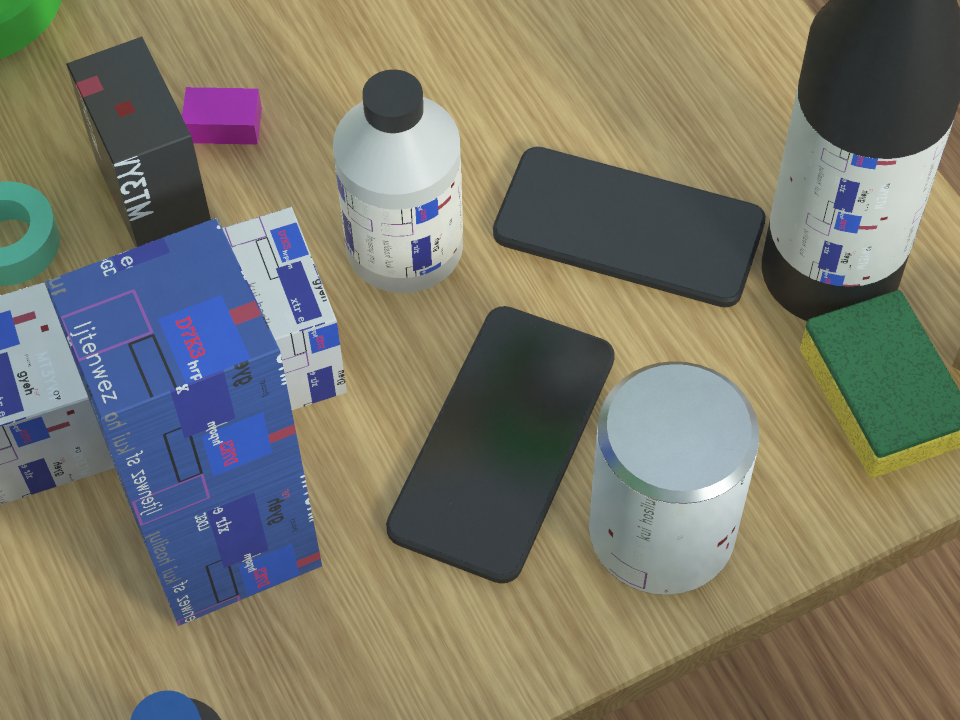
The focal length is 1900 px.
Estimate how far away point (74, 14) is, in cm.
114.0
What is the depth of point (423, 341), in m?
1.020
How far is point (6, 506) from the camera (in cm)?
97.2
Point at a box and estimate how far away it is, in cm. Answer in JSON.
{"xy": [139, 141], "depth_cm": 98.1}
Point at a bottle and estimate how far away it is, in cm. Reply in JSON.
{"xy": [399, 185], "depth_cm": 95.5}
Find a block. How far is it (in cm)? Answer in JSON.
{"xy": [222, 115], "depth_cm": 107.7}
